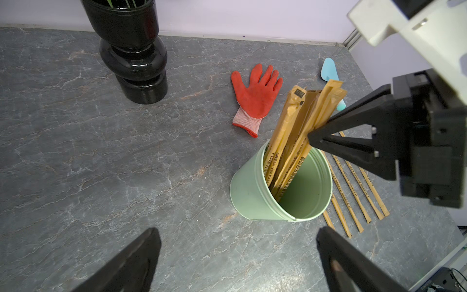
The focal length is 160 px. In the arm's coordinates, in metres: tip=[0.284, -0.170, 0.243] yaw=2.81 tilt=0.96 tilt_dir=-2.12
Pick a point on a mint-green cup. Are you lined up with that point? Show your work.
Mint-green cup: at (252, 192)
Going straight down, the gripper lands at: (199, 232)
Gap right in the picture ≈ 0.055 m
Gap up in the picture ≈ 0.045 m
Picture right, in the arm's axes = (cos(yaw), sin(yaw)) = (cos(2.81), sin(2.81)) = (-0.946, 0.326)
Picture up, in the arm's axes = (-sin(yaw), cos(yaw)) = (-0.326, -0.946)
Move = gap right × picture right + gap up × picture up = 0.055 × (-0.946, 0.326) + 0.045 × (-0.326, -0.946) = (-0.067, -0.025) m
New position = tip + move = (0.284, -0.170) + (-0.067, -0.025) = (0.217, -0.195) m
Distance to move = √((-0.067)² + (-0.025)²) = 0.072 m
Lined up (within 0.02 m)? 0.072 ≥ 0.02, so no
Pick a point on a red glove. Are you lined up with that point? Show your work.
Red glove: at (254, 95)
Going straight down, the gripper lands at: (199, 232)
Gap right in the picture ≈ 0.114 m
Gap up in the picture ≈ 0.298 m
Picture right, in the arm's axes = (cos(yaw), sin(yaw)) = (cos(2.81), sin(2.81)) = (-0.946, 0.326)
Picture up, in the arm's axes = (-sin(yaw), cos(yaw)) = (-0.326, -0.946)
Move = gap right × picture right + gap up × picture up = 0.114 × (-0.946, 0.326) + 0.298 × (-0.326, -0.946) = (-0.205, -0.245) m
New position = tip + move = (0.284, -0.170) + (-0.205, -0.245) = (0.079, -0.415) m
Distance to move = √((-0.205)² + (-0.245)²) = 0.319 m
Lined up (within 0.02 m)? 0.319 ≥ 0.02, so no
